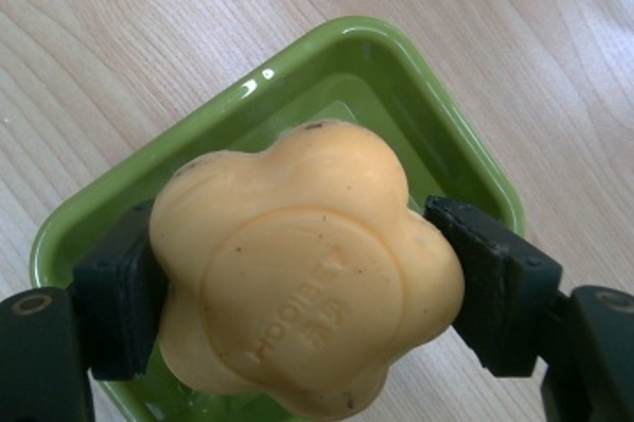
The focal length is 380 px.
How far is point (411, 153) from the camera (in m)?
0.126
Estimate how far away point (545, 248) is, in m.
0.149
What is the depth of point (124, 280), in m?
0.065
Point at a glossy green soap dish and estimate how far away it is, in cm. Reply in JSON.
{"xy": [351, 74], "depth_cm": 12.6}
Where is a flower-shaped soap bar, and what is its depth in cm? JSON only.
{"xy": [316, 273], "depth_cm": 6.1}
